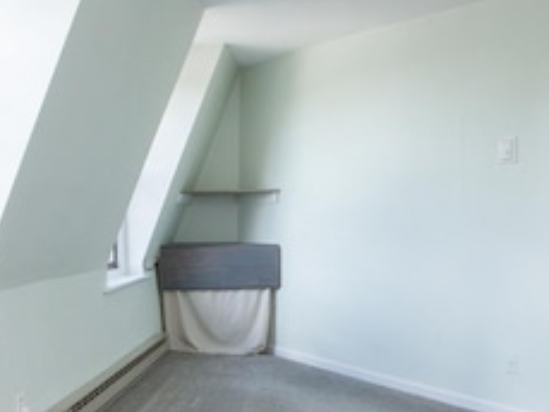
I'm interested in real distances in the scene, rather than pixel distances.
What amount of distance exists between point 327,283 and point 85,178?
2.49m

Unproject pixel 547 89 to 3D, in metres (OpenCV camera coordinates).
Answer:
(1.46, -0.61, 3.99)

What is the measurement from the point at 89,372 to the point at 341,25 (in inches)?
107

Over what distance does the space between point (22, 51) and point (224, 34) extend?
258 cm

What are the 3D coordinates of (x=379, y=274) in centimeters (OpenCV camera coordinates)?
(72, 47, 499)

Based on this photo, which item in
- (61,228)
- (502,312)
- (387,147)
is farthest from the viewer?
(387,147)

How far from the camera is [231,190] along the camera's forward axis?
6.24 m

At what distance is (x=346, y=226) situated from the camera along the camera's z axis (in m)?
5.28

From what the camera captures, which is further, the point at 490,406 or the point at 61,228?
the point at 490,406

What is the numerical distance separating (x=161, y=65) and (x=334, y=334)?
2.49 m

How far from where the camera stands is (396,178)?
4848mm

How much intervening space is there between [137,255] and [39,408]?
2232mm

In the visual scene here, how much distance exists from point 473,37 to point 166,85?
1800 mm

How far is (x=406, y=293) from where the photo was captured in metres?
4.78

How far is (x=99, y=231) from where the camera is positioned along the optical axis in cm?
404

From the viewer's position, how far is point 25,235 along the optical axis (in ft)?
10.1

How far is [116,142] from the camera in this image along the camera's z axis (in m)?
3.64

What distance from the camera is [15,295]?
3234 mm

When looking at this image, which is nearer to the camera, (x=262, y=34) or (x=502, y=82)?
(x=502, y=82)

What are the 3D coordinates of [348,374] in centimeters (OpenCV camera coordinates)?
(54, 122, 522)

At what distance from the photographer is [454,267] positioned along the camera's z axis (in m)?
4.46

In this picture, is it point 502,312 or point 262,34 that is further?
point 262,34

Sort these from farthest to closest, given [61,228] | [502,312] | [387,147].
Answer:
1. [387,147]
2. [502,312]
3. [61,228]
